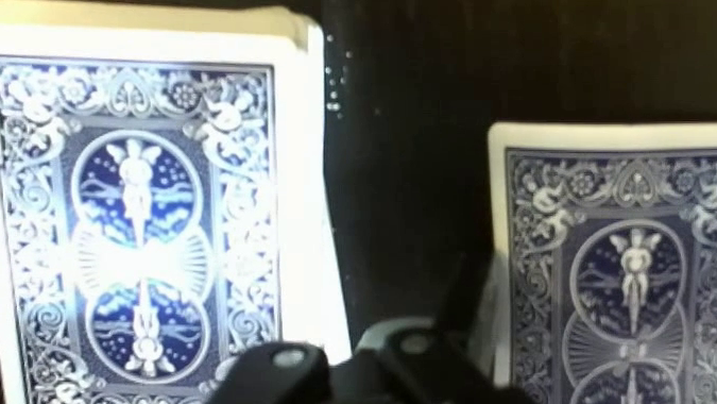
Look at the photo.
**Question:** How far off is point 622,352 from whoever took this picture? Give it in centimeters.
**Answer:** 15.4 centimeters.

**Question:** Distance of point 73,57 relative to point 227,180? Give it in centimeters.
**Answer:** 3.6 centimeters.

**Question:** Estimate the distance from the camera to point 108,236. Give it in centimeters.
**Answer:** 16.5 centimeters.

**Question:** What is the distance between the camera and point 702,132? Give it in centimeters.
**Answer:** 14.7 centimeters.

**Question:** Estimate depth: point 519,30. Give it in centimeters.
**Answer:** 14.9 centimeters.

**Question:** camera to point 73,57 distance pls
Give it in centimeters.
**Answer:** 15.6 centimeters.

**Question:** what's the real distance point 519,30 to point 654,43
Give it in centimeters.
**Answer:** 2.7 centimeters.

**Question:** What distance is point 227,180 from the camera at? Give it in centimeters.
**Answer:** 15.8 centimeters.

